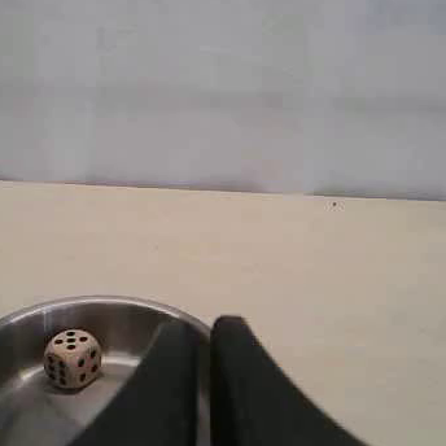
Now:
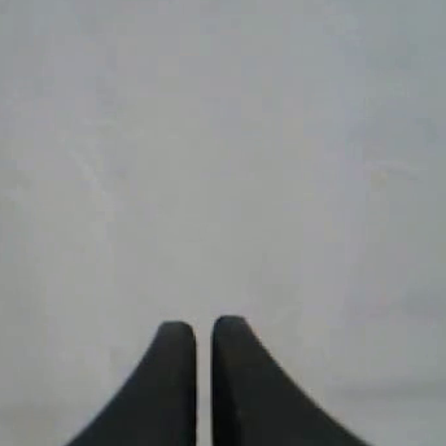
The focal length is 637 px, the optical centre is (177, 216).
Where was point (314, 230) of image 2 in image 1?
out of view
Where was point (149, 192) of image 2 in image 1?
out of view
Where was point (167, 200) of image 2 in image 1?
out of view
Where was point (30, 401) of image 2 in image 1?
[9, 77]
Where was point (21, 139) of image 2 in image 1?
out of view
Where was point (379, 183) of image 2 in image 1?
out of view
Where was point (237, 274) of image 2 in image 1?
out of view
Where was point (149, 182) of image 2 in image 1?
out of view
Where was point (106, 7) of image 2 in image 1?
out of view
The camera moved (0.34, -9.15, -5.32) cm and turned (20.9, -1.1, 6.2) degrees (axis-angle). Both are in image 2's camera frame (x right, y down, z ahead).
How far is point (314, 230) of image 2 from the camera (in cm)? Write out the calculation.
Match in image 1: out of view, so can't triangulate
Depth by eye ≈ 71.3 cm
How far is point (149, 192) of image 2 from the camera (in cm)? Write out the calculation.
Match in image 1: out of view, so can't triangulate
Depth by eye ≈ 71.6 cm
